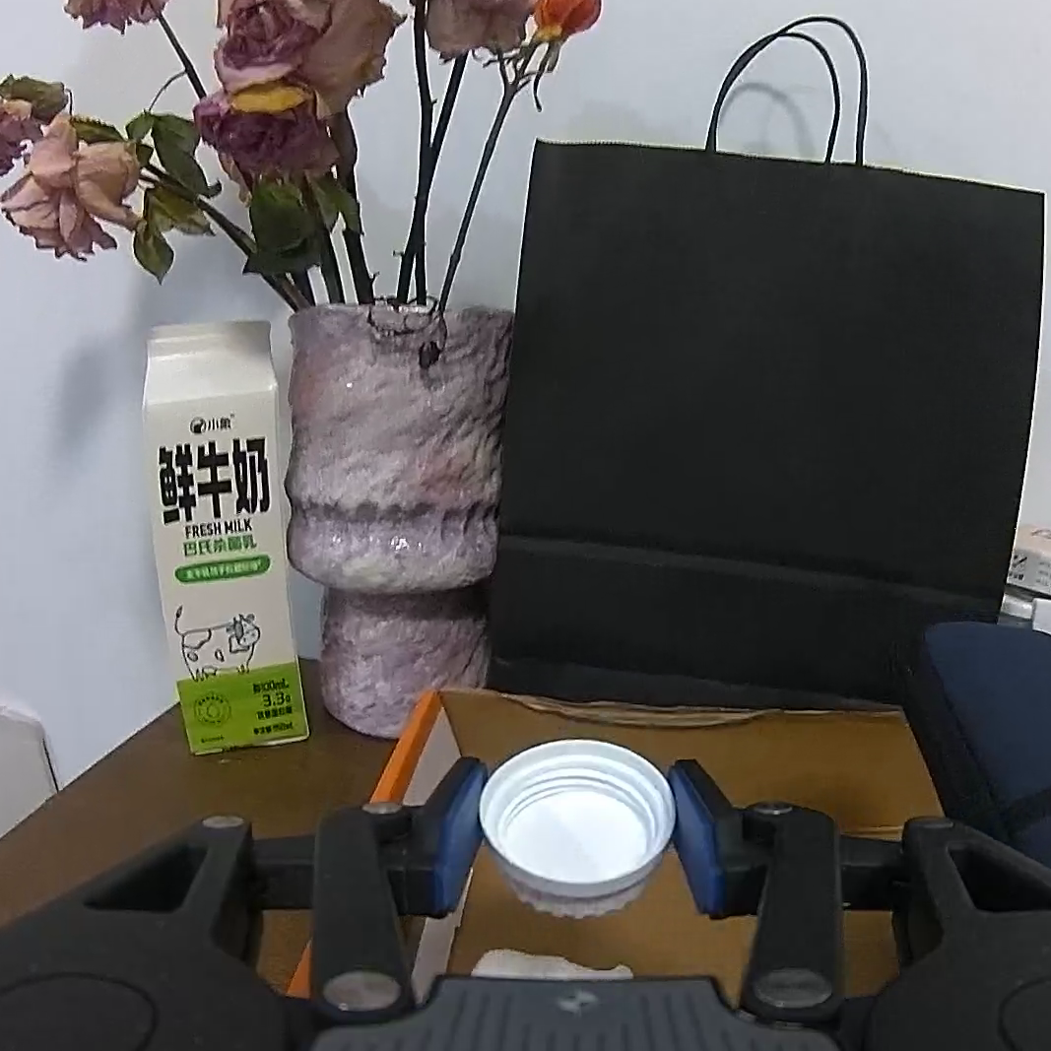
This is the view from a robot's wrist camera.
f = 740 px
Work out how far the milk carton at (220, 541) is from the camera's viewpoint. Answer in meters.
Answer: The camera is 0.343 meters from the milk carton at (220, 541).
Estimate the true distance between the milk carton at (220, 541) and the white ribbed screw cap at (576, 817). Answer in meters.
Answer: I get 0.288 meters.
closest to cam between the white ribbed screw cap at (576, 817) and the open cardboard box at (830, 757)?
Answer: the white ribbed screw cap
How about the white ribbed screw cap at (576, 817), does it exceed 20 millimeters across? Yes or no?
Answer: yes
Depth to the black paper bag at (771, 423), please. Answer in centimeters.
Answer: Looks like 32.2 centimeters.
